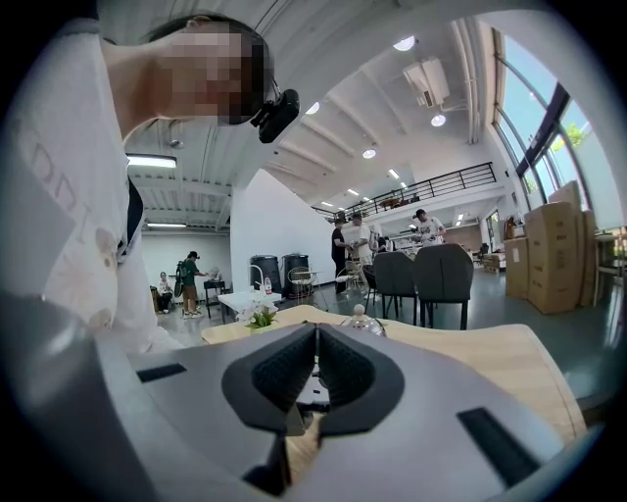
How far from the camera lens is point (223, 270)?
15.487 ft

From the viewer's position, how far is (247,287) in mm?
2731

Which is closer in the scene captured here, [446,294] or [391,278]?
[446,294]

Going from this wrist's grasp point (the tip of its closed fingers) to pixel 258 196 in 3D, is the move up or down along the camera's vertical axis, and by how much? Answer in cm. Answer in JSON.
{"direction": "up", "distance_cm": 136.7}

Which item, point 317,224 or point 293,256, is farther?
point 317,224

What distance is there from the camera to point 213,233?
15.140 ft

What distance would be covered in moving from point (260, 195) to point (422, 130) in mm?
6955

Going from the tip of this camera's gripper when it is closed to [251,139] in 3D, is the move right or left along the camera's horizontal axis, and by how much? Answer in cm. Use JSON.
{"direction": "left", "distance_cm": 91.6}

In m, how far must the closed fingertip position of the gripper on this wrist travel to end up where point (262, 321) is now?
0.63

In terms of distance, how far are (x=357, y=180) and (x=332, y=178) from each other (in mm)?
1481

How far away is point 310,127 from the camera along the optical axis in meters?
4.64

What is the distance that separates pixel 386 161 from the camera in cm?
593.9

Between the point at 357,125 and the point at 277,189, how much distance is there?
425.0 cm

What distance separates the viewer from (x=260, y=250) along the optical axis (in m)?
3.24

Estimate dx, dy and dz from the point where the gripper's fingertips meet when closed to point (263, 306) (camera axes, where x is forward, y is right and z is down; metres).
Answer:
(0.549, -0.244, 0.211)

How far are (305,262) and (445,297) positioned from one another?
3.10 m

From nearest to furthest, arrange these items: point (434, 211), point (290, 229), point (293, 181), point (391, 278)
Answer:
point (391, 278) < point (290, 229) < point (434, 211) < point (293, 181)

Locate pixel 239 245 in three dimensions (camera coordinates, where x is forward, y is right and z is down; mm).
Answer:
(2722, -1504, -102)

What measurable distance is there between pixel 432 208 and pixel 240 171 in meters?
6.38

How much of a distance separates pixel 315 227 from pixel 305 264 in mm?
1838

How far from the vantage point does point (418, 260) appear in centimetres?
96.7

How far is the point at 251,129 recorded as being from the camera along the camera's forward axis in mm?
1584

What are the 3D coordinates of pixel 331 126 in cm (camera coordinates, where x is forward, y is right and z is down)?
(476.9, 61.9, -484.7)

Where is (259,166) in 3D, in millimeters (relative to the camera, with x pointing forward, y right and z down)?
(2073, -899, -1343)

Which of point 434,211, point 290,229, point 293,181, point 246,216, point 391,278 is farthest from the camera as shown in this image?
point 293,181

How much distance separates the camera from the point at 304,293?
353.9 centimetres

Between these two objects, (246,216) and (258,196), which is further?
(258,196)
